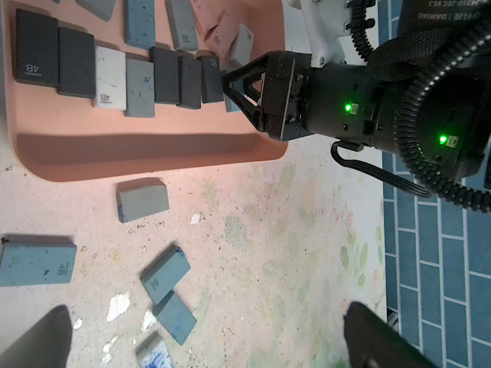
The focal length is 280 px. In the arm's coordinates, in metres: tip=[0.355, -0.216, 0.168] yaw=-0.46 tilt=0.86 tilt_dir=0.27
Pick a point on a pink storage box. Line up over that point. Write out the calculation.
Pink storage box: pixel (120, 158)
Going straight down, the gripper lands at: (72, 231)
Error right in the picture ~ 0.036 m
Error up in the picture ~ 0.051 m
Picture right, in the arm's axes = (cos(yaw), sin(yaw)) = (cos(-0.46), sin(-0.46)) = (0.896, -0.444)
Picture up, in the arm's axes = (-sin(yaw), cos(yaw)) = (0.444, 0.896)
Move = error right * picture right + error up * picture up = 0.036 * (0.896, -0.444) + 0.051 * (0.444, 0.896) = (0.055, 0.030) m
Target = tip + move = (0.355, -0.216) + (0.055, 0.030) = (0.410, -0.186) m
Length of the move = sqrt(0.055**2 + 0.030**2) = 0.063 m
Lined up already (within 0.02 m)? 0.063 >= 0.02, so no
